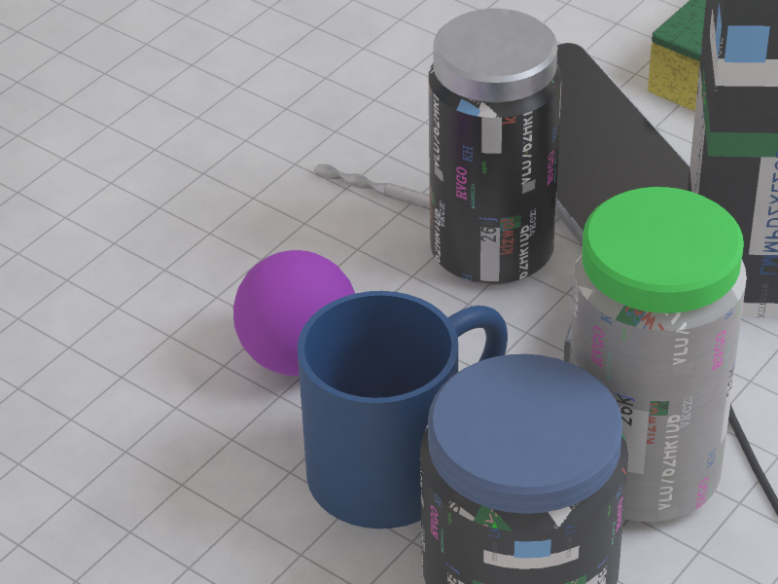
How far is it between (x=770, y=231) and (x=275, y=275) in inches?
9.09

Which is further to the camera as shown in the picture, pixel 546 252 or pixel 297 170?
pixel 297 170

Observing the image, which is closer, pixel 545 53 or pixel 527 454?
pixel 527 454

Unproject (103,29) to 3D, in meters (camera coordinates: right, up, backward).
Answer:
(-0.164, 0.151, -1.187)

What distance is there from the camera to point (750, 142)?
925 mm

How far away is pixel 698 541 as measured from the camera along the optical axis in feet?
2.94

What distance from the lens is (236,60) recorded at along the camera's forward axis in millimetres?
1162

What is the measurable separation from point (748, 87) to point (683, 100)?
0.698ft

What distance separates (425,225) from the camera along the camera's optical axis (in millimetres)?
1054

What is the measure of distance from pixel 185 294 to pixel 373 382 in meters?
0.13

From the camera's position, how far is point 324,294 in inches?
37.03

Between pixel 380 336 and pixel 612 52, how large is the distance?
0.32 meters

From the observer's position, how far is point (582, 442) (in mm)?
811

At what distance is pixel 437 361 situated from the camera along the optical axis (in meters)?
0.91

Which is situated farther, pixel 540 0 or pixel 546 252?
pixel 540 0

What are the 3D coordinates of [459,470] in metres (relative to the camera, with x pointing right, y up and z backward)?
(0.027, -0.069, -0.802)

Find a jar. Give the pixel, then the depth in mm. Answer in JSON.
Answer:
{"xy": [662, 338], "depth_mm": 822}

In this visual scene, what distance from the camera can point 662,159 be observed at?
107.6 centimetres
